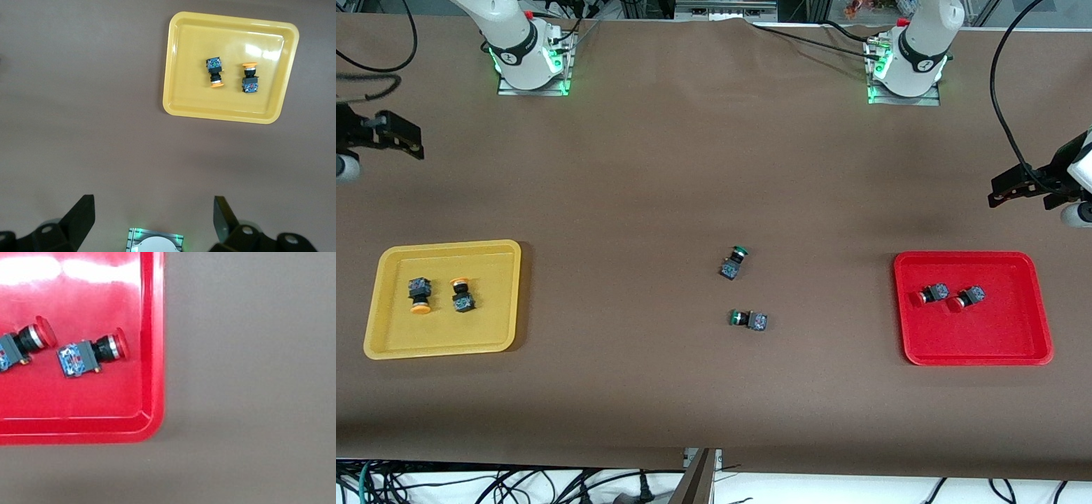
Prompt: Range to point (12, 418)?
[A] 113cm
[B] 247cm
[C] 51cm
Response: [C]

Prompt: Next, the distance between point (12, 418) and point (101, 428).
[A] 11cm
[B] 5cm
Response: [A]

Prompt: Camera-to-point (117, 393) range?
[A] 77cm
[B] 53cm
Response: [B]

